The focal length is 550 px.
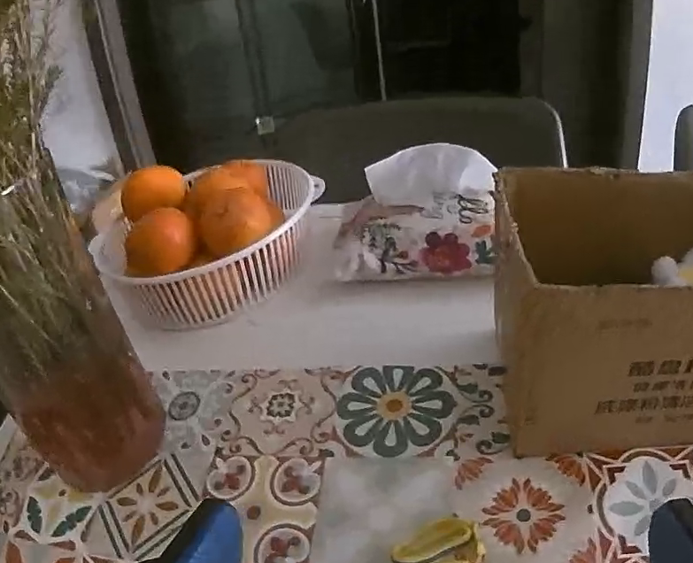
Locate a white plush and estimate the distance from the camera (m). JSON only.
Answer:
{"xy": [690, 267], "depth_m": 0.368}

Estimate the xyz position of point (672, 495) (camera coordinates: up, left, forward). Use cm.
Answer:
(-14.3, -21.9, 30.1)

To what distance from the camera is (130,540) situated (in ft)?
1.156

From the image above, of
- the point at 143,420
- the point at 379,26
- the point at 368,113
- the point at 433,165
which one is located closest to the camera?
the point at 143,420

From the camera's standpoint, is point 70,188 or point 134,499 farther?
point 70,188

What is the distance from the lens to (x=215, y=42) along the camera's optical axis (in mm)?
1517

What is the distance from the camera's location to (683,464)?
318 mm

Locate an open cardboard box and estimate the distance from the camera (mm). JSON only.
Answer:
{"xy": [664, 337], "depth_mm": 271}

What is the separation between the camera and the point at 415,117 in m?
0.674

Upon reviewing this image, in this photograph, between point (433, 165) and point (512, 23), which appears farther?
point (512, 23)

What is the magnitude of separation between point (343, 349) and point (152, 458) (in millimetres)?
193

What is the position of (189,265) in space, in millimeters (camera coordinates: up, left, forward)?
(18, 151, 511)

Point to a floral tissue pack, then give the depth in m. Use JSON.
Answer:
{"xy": [415, 242], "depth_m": 0.521}

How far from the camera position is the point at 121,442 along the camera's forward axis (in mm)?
393

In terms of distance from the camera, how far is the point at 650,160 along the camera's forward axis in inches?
54.24

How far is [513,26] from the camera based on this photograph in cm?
148.8

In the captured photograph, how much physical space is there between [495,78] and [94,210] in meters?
1.307

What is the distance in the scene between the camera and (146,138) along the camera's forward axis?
1692 mm

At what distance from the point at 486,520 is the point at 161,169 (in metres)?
0.528

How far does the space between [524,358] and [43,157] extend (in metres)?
0.330
